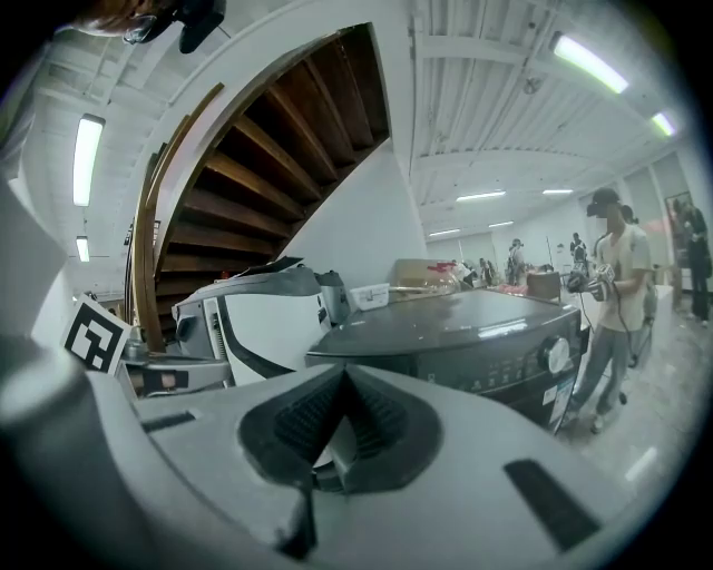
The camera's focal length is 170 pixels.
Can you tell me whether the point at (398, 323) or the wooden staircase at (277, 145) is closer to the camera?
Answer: Pretty sure it's the point at (398, 323).
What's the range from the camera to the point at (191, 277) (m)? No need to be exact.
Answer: 1.25 metres or so.
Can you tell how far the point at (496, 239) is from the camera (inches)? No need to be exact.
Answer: Around 161 inches.
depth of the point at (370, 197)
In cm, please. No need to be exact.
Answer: It's 167 centimetres away.
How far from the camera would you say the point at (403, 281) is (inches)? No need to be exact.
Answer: Close to 58 inches.
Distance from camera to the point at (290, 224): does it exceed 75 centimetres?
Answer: Yep
